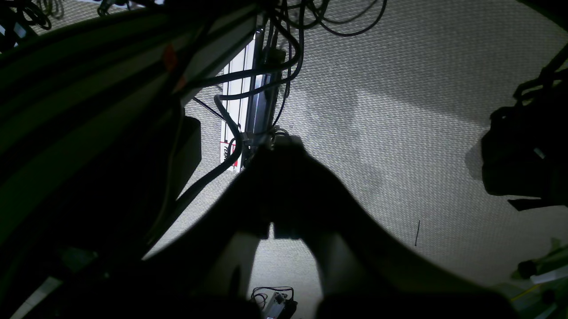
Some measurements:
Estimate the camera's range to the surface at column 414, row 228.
811 mm
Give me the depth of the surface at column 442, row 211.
753 mm
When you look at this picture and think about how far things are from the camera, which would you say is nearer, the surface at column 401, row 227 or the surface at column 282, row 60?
the surface at column 282, row 60
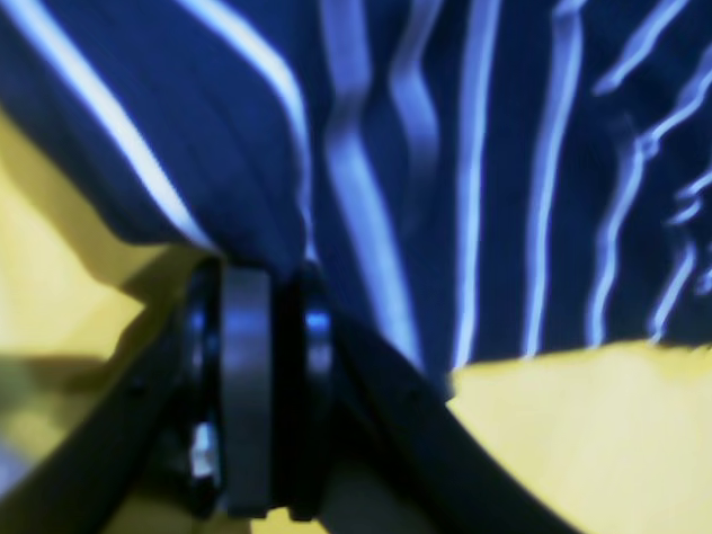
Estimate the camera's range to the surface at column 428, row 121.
168 mm
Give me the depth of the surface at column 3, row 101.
122 mm
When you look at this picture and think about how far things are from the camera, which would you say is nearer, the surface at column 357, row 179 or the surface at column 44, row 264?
the surface at column 44, row 264
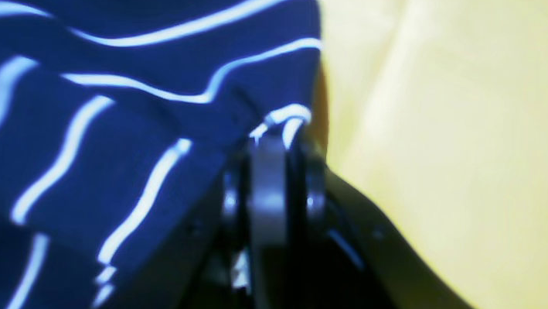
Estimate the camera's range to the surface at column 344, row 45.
189 mm
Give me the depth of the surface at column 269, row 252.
95 mm
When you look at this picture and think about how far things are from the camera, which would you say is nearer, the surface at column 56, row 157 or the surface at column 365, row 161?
the surface at column 56, row 157
